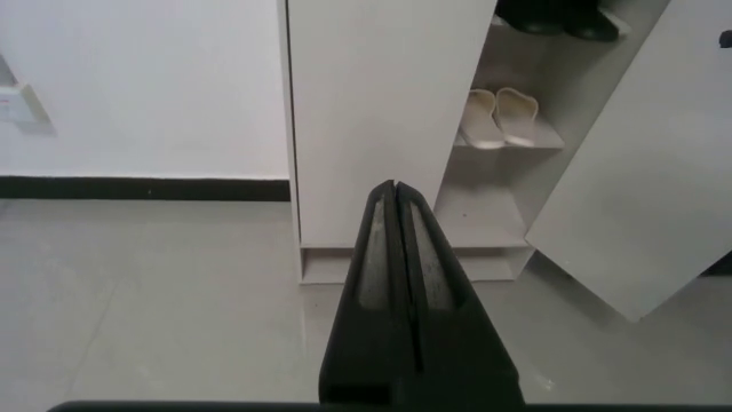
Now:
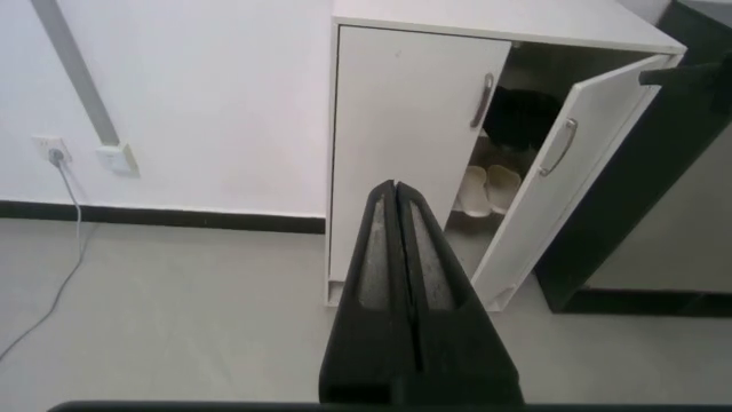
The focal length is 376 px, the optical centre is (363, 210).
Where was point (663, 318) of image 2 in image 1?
[705, 281]
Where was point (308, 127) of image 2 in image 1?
[261, 50]
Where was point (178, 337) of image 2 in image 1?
[102, 333]
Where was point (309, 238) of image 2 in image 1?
[274, 207]
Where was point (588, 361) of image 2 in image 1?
[626, 335]
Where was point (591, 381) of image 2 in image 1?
[634, 360]
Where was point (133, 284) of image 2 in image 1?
[45, 270]
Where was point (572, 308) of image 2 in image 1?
hidden
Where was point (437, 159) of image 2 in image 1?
[435, 43]
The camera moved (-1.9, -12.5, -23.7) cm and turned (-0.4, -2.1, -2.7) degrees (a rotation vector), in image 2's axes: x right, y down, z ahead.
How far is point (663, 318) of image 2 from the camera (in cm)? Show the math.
Same point in image 1: (705, 281)
Lens distortion: too large to triangulate
Estimated depth ≈ 125.1 cm
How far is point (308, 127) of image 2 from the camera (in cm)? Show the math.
Same point in image 1: (261, 50)
Lens distortion: small
Without the rotation = (261, 50) rotated by (0.4, 2.1, 2.7) degrees = (283, 44)
Parallax in y = 44 - 127 = -83 px
Pixels from centre = 44 - 210 = -166 px
Depth = (focal length · move down - pixels from centre · move ahead) / parallax = (376 · (-12.5) - (-166) · (-23.7)) / (-83) = (-4700 - 3934.2) / (-83) = -8634.2 / (-83) = 104.0 cm
